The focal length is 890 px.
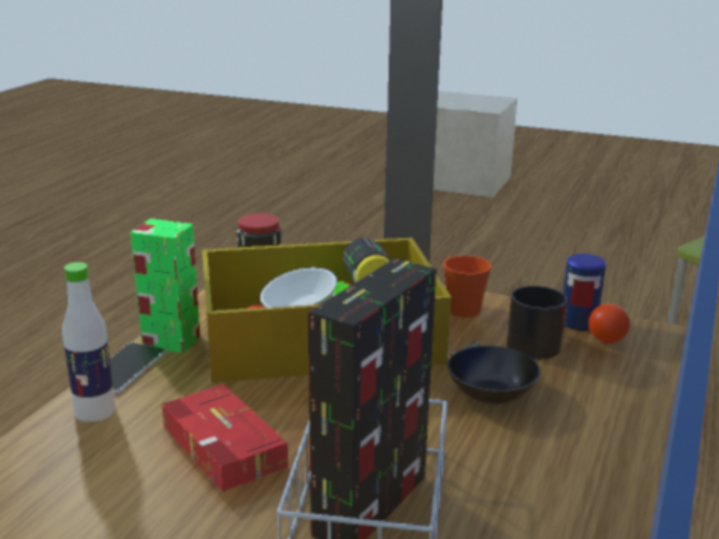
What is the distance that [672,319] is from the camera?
9.201ft

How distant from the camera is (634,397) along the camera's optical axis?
53.82 inches

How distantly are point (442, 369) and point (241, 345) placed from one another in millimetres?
324

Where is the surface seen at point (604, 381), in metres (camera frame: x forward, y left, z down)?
(1.408, -0.384, 0.176)

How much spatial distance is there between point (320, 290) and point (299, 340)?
13.8 cm

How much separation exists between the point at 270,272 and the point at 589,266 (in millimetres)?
554

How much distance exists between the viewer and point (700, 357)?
0.826m

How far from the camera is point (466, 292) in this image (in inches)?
62.32

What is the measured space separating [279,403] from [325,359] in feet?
1.341

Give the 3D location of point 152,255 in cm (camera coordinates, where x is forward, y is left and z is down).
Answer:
(141.6, 33.0, -2.2)

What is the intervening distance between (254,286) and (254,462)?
51.5 centimetres

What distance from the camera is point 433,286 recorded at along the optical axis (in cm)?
105.3

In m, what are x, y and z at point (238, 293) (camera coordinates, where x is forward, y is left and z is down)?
(1.611, 0.218, 0.044)

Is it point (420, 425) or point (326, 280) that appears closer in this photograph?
point (420, 425)

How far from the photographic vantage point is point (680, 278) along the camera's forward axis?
9.022 feet

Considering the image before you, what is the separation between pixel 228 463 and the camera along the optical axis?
1124 mm

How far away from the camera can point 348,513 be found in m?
1.009

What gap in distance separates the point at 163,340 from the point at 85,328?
25.6cm

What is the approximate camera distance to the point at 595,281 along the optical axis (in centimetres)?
153.0
